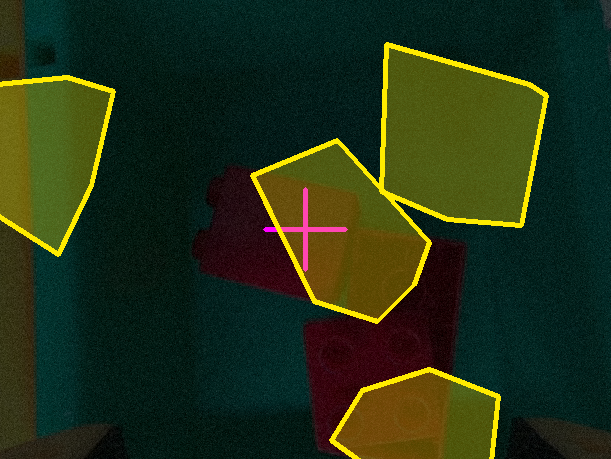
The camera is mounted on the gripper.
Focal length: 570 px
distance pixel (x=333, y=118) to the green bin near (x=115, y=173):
79 mm
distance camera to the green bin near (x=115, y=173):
143 mm
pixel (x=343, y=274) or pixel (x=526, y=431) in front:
pixel (x=526, y=431)
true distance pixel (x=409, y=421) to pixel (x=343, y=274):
44 mm
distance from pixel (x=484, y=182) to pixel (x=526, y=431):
112 mm
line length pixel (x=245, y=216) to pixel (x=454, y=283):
60 mm
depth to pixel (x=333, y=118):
193 mm
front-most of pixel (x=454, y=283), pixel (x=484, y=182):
pixel (x=454, y=283)
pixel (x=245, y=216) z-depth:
160 mm
